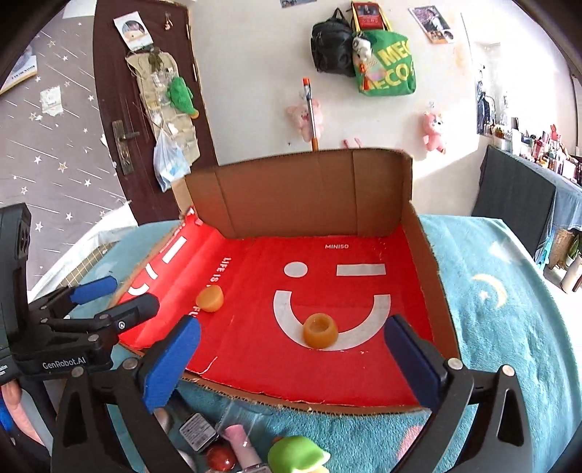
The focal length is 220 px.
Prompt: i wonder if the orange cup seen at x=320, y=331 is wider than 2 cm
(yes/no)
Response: Yes

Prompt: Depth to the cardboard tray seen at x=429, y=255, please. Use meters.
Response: 0.179

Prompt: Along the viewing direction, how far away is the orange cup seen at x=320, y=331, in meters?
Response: 0.204

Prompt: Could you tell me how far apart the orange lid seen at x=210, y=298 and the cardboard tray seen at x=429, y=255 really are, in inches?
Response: 9.8

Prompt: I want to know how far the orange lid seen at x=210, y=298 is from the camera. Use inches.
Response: 10.3

